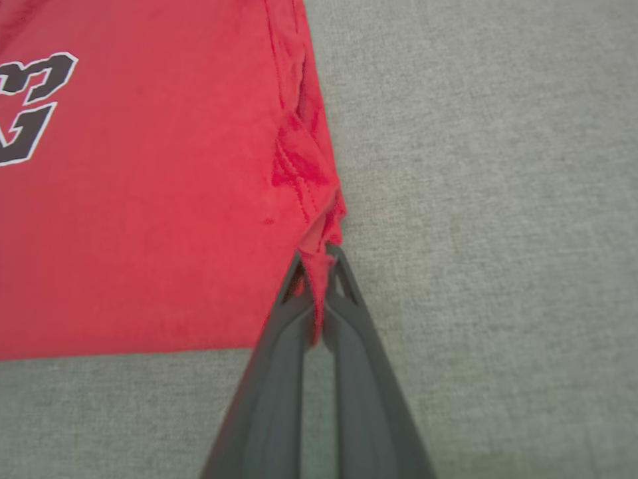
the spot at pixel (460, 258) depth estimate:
11.6 cm.
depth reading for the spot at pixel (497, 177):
12.4 cm.
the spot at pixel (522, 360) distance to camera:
10.3 cm.
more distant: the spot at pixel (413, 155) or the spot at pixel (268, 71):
The spot at pixel (268, 71).
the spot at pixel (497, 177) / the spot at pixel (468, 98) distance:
4.0 cm.
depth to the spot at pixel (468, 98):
13.9 cm.
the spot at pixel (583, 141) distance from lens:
12.5 cm.
